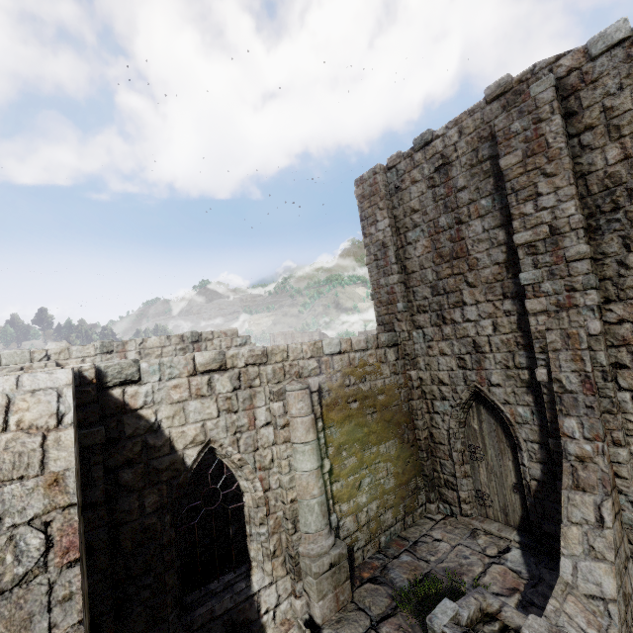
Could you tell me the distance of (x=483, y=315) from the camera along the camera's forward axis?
29.5 feet

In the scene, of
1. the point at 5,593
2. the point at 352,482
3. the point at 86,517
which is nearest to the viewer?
the point at 5,593

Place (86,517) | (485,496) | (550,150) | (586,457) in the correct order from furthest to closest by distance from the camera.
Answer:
1. (485,496)
2. (550,150)
3. (586,457)
4. (86,517)

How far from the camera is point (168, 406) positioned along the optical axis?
6.24 metres

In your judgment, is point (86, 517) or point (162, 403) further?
point (162, 403)

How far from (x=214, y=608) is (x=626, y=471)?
28.8ft

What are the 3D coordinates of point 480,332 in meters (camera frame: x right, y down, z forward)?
(4.70, 0.47, 9.09)

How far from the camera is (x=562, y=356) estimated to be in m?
7.16

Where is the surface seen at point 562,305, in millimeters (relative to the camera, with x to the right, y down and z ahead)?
(5572, -258, 7176)

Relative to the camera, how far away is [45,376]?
415 cm

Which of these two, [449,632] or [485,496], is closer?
[449,632]

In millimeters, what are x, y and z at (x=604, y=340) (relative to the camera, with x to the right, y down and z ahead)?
(6209, 522, 6816)

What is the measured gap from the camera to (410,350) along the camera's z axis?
35.3 feet

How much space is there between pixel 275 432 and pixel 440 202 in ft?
27.0

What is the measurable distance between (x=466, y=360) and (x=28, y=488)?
31.8 ft

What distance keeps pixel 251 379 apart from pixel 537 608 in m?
7.59

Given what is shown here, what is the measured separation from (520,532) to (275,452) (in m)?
7.23

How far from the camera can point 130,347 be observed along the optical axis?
31.1 ft

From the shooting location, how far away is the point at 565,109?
23.9 ft

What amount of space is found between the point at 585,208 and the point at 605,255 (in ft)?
3.80

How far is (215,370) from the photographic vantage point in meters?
6.85

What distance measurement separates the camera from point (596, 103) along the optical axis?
6844 mm
